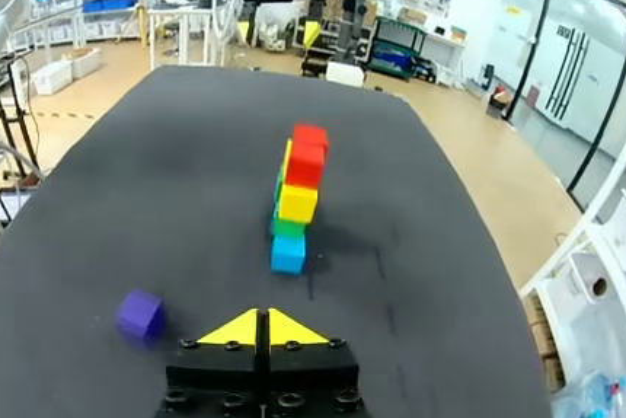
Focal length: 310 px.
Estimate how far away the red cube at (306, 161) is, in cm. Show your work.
Real size ≈ 4.0 cm
Edges: (301, 187), (310, 143)
Size in pixels = √((310 − 301)² + (187 − 143)²) = 45 px
Distance from the camera = focal length × real size ÷ size in pixels = 310 × 4.0 ÷ 45 = 27.6 cm
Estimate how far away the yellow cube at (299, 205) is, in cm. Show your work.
Real size ≈ 3.1 cm
Edges: (280, 201), (314, 208)
Size in pixels = √((314 − 280)² + (208 − 201)²) = 35 px
Distance from the camera = focal length × real size ÷ size in pixels = 310 × 3.1 ÷ 35 = 27.5 cm
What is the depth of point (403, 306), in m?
0.291
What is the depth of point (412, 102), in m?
2.985
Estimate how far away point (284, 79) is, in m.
0.731
